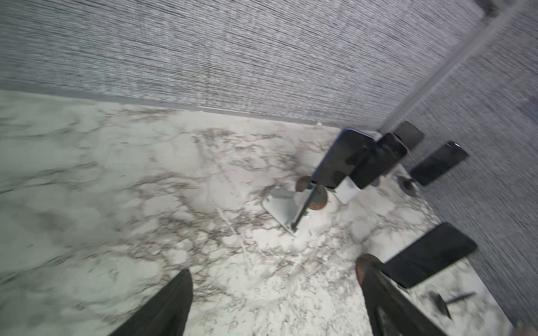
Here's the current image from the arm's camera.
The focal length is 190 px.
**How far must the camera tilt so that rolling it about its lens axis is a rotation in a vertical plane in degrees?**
48

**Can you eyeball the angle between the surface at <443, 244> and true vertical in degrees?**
18

